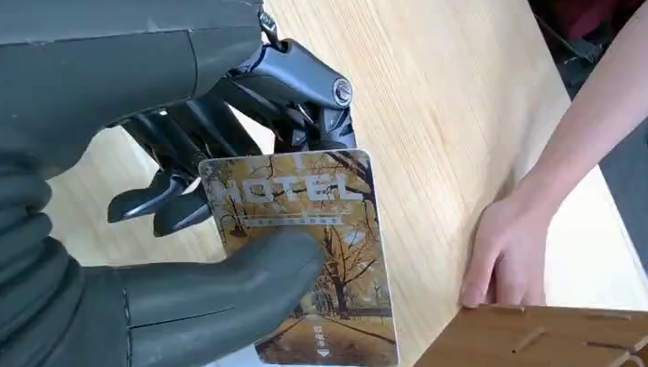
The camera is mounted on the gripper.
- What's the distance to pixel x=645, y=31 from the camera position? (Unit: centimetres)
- Around 35.6 centimetres.
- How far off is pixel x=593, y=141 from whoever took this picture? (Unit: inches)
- Around 13.2 inches.
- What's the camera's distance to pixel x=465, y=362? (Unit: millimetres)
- Around 249 millimetres.
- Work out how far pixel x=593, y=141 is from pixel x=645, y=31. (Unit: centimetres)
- Around 12.6 centimetres.
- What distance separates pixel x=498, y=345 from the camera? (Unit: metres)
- Around 0.250 metres.
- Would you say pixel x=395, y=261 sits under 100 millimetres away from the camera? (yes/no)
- No.
